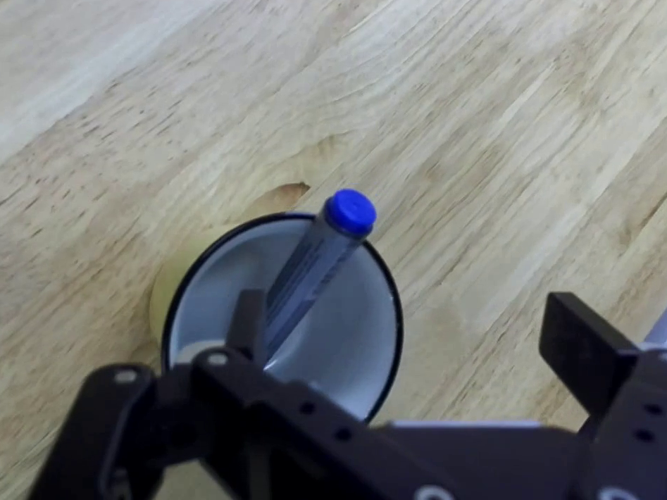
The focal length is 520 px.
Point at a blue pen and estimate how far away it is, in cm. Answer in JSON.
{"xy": [340, 227], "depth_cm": 18.6}
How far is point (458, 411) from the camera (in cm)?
33.8
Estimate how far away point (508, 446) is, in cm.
9.1
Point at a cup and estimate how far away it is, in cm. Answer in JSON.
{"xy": [340, 353], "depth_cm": 23.5}
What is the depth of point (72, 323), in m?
0.241
